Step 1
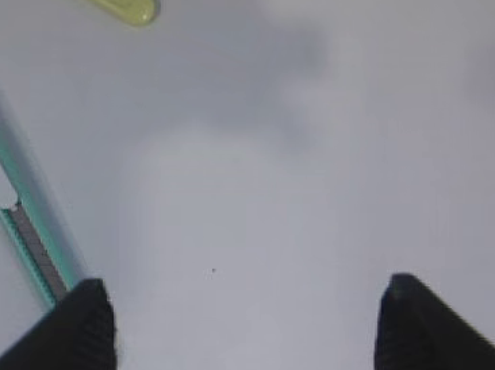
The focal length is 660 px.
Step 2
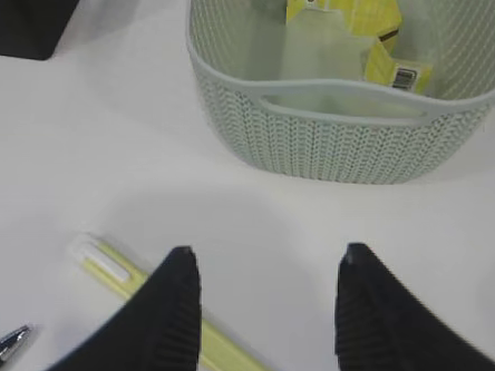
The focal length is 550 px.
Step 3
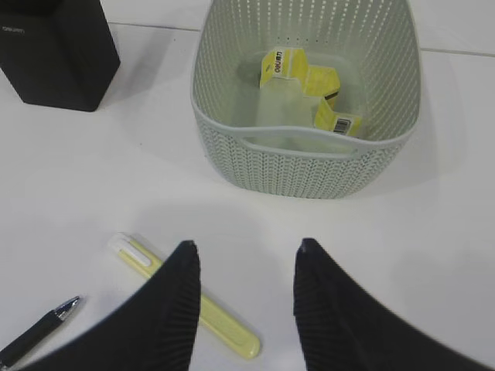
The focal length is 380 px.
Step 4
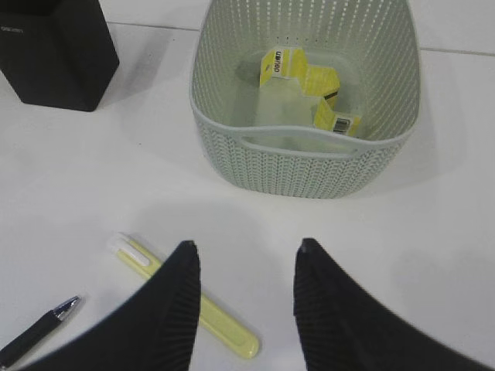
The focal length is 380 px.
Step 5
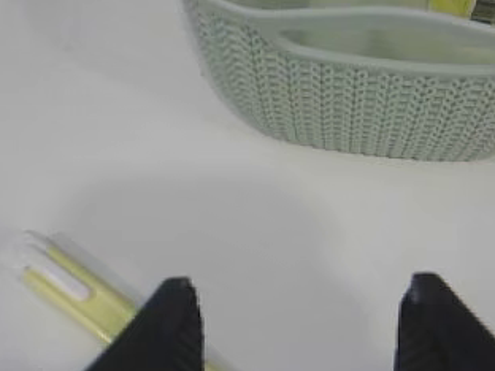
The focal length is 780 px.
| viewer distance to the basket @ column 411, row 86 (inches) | 9.4 |
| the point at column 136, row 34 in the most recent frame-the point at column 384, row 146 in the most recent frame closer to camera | point at column 384, row 146 in the most recent frame |
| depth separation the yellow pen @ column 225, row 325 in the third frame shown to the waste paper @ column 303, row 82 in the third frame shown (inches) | 4.7 |
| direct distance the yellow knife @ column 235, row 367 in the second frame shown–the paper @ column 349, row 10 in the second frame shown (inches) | 9.1 |
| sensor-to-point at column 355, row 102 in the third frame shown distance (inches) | 14.3 |
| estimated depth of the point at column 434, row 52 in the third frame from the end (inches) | 16.1 |
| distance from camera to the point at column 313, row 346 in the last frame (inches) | 10.6 |
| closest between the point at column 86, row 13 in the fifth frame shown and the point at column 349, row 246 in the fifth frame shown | point at column 349, row 246 in the fifth frame shown |
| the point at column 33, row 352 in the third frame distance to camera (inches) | 9.7 |
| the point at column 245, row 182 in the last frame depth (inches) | 11.9 |
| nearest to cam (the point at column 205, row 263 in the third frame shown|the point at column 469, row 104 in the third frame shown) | point at column 205, row 263 in the third frame shown |
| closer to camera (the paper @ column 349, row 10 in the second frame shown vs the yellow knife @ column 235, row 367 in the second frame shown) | yellow knife |
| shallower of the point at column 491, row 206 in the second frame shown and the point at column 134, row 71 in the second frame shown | point at column 491, row 206 in the second frame shown |
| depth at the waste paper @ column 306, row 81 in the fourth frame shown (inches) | 14.0 |
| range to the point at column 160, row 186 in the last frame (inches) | 11.9 |
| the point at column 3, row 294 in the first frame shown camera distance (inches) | 11.2 |
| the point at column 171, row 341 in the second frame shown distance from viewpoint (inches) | 3.5 |
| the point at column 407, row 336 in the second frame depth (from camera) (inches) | 3.2 |
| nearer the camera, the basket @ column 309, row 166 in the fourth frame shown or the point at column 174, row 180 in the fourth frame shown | basket @ column 309, row 166 in the fourth frame shown |
